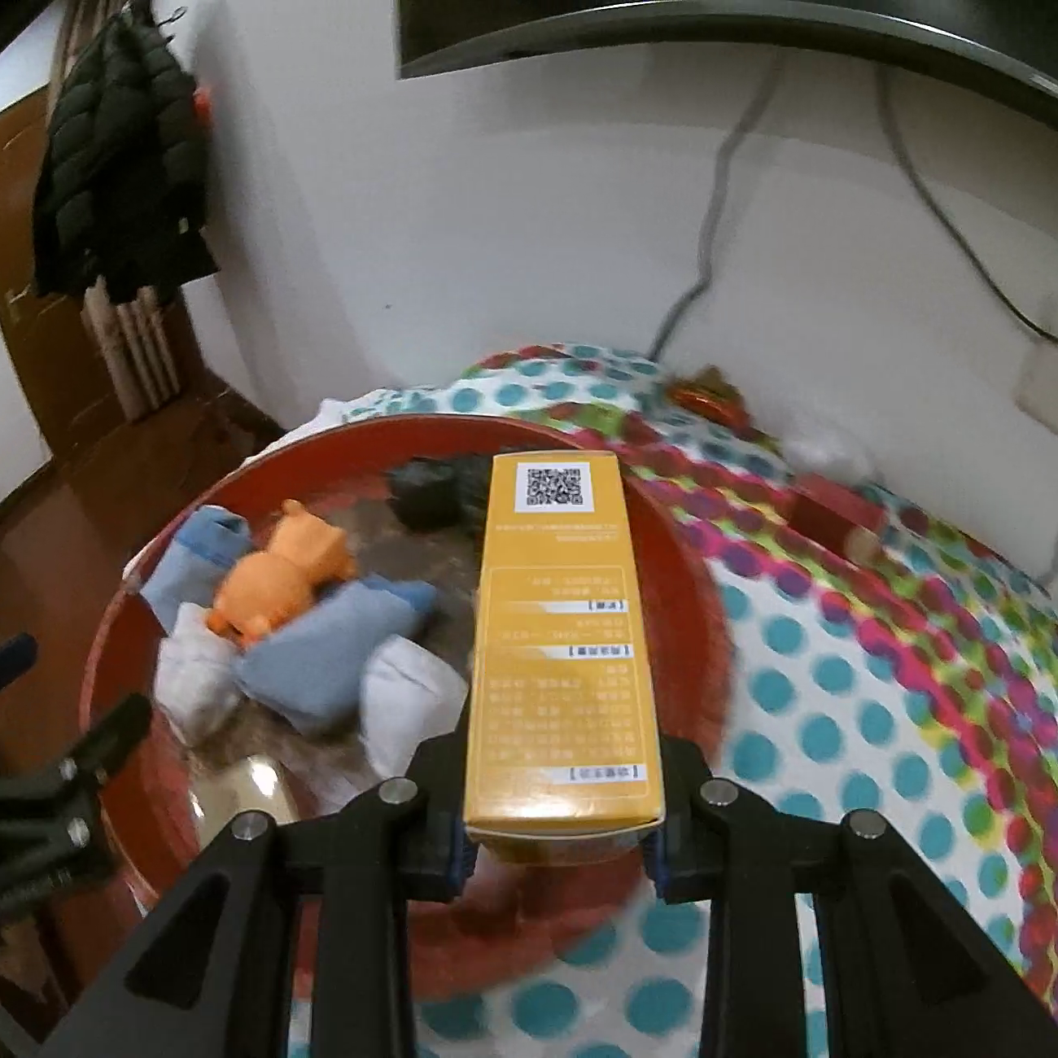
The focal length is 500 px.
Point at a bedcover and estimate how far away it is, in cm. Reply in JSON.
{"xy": [931, 666], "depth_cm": 21.8}
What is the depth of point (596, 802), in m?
0.070
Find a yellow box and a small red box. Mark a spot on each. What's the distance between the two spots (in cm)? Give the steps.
Yellow box: pixel (561, 644), depth ≈ 8.6 cm
Small red box: pixel (834, 504), depth ≈ 26.9 cm
Gap in the image plane ≈ 17.5 cm
Depth gap = 26.9 − 8.6 = 18.3 cm
Straight-line distance = √(gap in the image plane² + depth gap²) = √(17.5² + 18.3²) = 25.3 cm
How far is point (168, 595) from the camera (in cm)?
21.1
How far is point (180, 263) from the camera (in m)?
0.780
